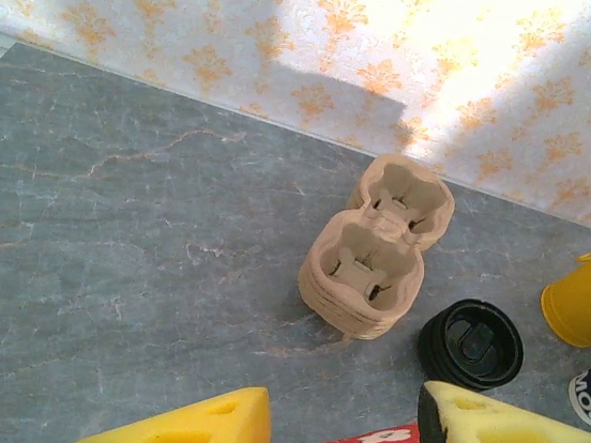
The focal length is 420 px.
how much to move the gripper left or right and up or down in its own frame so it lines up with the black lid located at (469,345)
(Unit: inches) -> 5.1 to the right / 7.9 down
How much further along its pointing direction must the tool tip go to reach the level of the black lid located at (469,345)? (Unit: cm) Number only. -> 27.7
